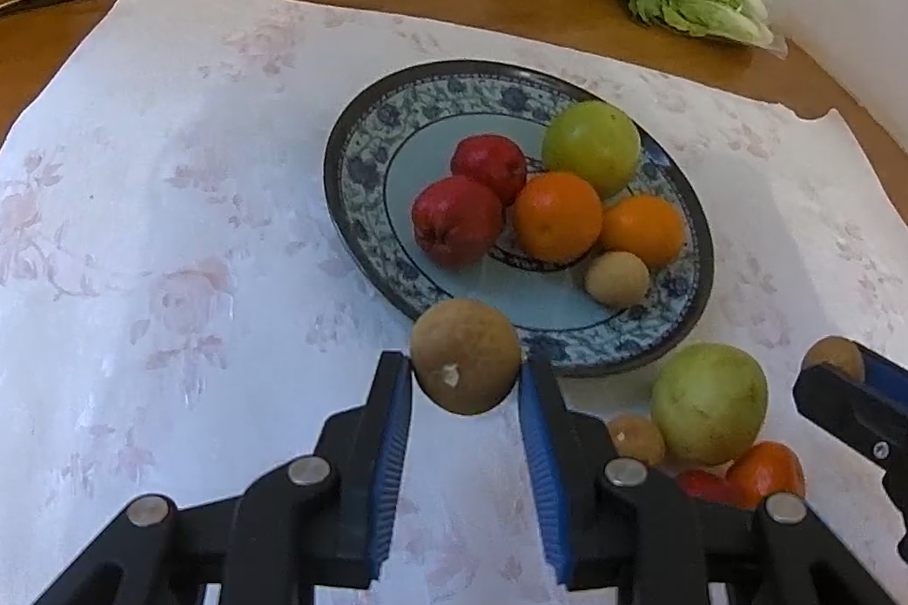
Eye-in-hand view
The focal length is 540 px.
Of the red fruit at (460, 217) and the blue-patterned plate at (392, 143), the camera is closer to the red fruit.
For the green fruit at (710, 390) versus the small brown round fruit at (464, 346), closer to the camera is the small brown round fruit.
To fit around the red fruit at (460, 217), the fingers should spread 1.3 in.
